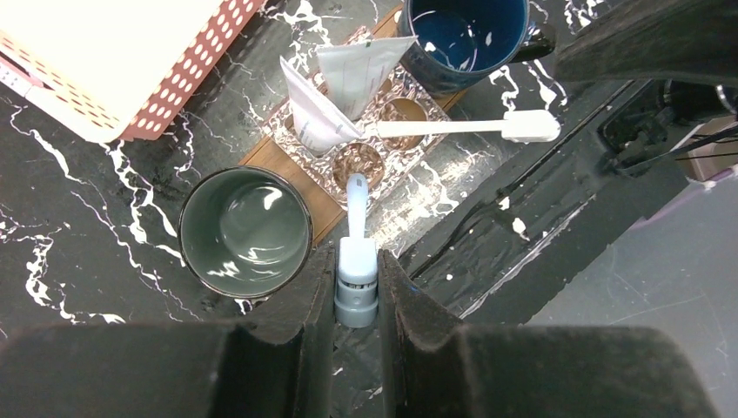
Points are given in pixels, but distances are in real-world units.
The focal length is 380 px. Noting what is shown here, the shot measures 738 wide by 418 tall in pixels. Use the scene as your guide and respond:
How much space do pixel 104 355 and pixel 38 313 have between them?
0.432 meters

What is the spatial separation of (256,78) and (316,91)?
218 millimetres

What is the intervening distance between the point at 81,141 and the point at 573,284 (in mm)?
512

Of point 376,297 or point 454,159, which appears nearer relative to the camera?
point 376,297

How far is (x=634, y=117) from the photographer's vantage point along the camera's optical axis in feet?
1.290

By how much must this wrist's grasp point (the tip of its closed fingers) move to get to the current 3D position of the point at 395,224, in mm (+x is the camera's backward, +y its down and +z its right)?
(-230, -6, 36)

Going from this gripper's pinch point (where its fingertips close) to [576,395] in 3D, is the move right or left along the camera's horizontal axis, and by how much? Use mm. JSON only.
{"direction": "right", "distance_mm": 20}

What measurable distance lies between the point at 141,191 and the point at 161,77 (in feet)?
0.413

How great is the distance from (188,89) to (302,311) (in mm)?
312

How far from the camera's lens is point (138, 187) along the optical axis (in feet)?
1.150

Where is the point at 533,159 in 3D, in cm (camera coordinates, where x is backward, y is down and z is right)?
(-39.5, -5.6, 18.0)

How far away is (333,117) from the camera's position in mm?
176

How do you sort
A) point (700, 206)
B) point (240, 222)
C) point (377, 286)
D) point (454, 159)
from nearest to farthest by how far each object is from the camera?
point (377, 286)
point (240, 222)
point (454, 159)
point (700, 206)

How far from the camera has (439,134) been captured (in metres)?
0.269

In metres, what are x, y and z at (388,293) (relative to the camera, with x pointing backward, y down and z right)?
(-0.101, 0.021, 0.007)

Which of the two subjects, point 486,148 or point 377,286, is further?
point 486,148

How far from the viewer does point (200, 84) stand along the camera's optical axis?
0.350 m

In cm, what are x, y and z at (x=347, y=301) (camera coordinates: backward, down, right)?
(-12.5, 3.0, -0.5)

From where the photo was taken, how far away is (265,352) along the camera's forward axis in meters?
0.050

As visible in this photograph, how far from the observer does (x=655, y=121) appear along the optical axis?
1.289ft

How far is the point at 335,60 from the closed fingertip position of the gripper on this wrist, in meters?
0.101

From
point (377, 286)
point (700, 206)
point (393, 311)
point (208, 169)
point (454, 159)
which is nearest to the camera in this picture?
point (393, 311)

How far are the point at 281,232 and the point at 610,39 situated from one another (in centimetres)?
28.3

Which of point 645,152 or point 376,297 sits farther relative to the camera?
point 645,152

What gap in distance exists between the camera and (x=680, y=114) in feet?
1.264

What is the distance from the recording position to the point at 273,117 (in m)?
0.256

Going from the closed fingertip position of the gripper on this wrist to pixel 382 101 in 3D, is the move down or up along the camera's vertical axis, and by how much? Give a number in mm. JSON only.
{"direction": "up", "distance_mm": 96}
